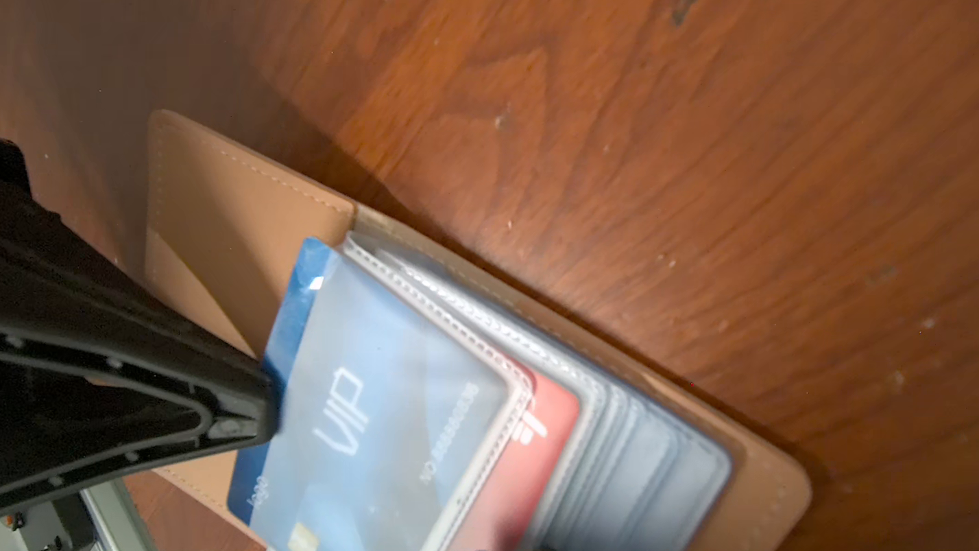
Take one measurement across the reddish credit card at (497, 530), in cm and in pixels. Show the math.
Real size ~ 1.3 cm
Edges: (466, 514), (519, 542)
Size in pixels = sqrt((519 - 466)**2 + (542 - 514)**2) = 60 px
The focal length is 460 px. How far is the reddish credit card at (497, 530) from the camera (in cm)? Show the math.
Depth = focal length * real size / size in pixels = 460 * 1.3 / 60 = 10.0 cm
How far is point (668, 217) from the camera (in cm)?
7.8
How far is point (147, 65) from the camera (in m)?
0.14
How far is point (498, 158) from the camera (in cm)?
9.0
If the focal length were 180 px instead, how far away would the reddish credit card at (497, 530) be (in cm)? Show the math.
Depth = focal length * real size / size in pixels = 180 * 1.3 / 60 = 3.9 cm
